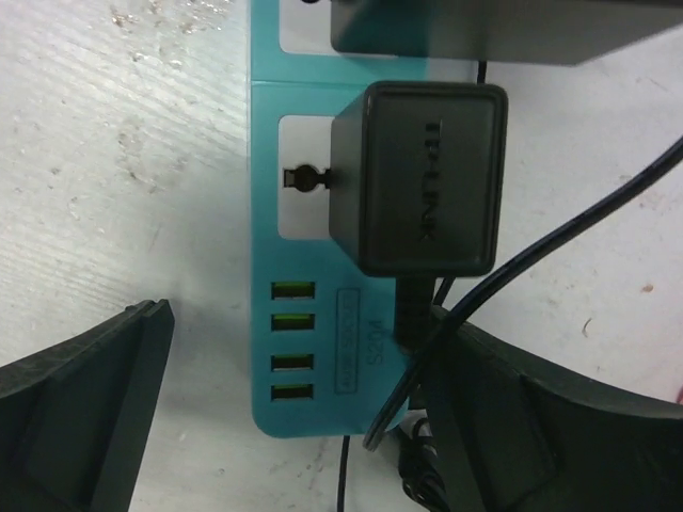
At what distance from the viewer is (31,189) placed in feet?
0.45

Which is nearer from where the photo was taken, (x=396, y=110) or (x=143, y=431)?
(x=396, y=110)

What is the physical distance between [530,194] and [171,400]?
0.15m

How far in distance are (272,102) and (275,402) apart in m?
0.09

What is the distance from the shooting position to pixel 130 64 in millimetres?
139

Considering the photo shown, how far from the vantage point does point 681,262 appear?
195 millimetres

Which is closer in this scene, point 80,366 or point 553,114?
point 80,366

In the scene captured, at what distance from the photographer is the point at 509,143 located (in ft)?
0.56

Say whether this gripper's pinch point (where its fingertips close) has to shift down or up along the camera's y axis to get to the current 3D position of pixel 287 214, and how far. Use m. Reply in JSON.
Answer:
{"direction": "up", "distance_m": 0.029}

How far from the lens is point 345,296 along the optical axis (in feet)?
0.44

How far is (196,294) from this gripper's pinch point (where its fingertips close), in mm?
34

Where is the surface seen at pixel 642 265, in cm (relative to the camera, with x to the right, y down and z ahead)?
(11.7, 0.4, 19.1)

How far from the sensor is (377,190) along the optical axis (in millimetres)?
82

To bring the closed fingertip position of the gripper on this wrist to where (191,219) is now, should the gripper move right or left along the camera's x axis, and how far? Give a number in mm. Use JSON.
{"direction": "left", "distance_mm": 33}

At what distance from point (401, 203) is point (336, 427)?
8.5 centimetres

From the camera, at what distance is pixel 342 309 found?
0.13 metres

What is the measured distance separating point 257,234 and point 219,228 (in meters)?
0.03

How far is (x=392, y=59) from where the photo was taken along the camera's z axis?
12.6 centimetres

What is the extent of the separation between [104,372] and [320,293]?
6.0 centimetres

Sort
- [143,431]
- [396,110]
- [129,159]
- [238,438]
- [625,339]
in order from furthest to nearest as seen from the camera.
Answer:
[625,339] → [238,438] → [129,159] → [143,431] → [396,110]

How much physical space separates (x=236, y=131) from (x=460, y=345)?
0.10 m

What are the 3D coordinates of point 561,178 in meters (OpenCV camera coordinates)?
(0.080, -0.028, 0.177)

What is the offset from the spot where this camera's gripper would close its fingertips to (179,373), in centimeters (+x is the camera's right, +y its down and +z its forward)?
(-4.0, 2.4, 1.0)

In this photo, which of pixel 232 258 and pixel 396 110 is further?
pixel 232 258

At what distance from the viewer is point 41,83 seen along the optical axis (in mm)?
134

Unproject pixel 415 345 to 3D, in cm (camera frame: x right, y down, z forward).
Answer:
(2.0, 2.5, 13.1)

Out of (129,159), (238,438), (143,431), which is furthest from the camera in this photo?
(238,438)
